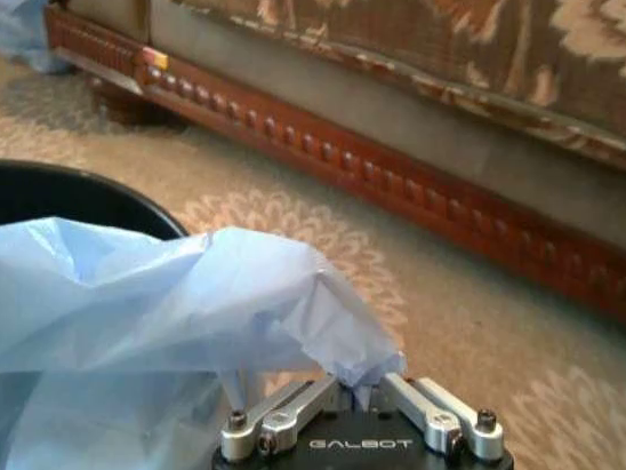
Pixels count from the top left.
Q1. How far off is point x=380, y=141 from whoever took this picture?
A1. around 65.8 centimeters

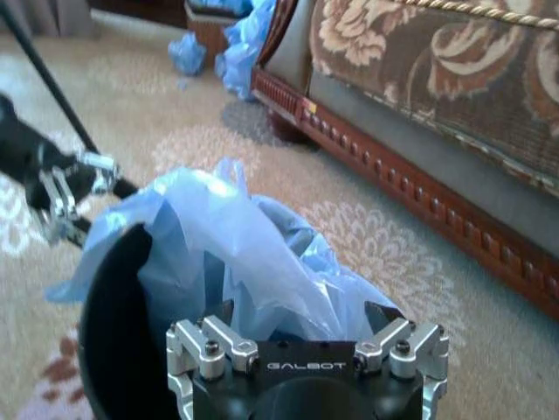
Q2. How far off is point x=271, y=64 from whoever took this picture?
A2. around 96.2 centimeters

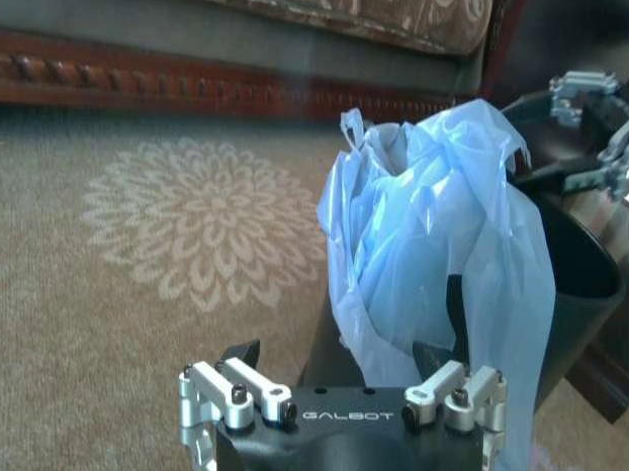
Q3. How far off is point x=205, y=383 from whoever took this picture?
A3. around 13.9 centimeters

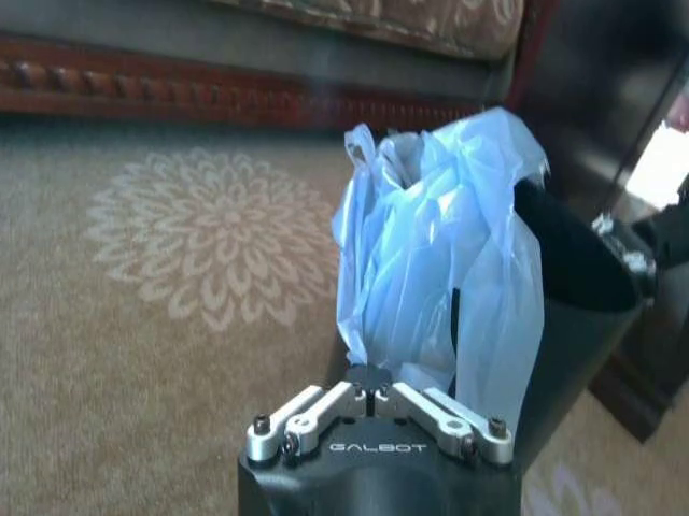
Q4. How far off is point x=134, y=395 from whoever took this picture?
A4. around 39.1 centimeters

